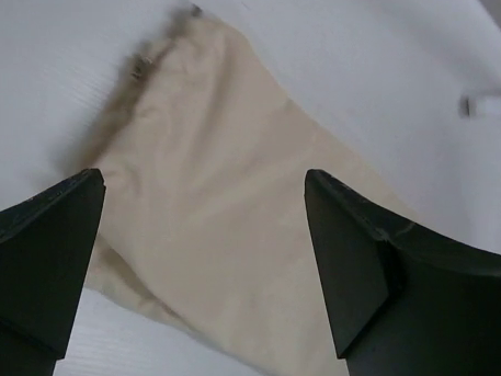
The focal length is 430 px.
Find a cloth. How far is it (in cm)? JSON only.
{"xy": [203, 249], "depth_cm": 38.8}
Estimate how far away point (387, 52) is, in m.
0.531
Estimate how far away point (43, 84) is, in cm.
31.7
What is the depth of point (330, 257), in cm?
12.1
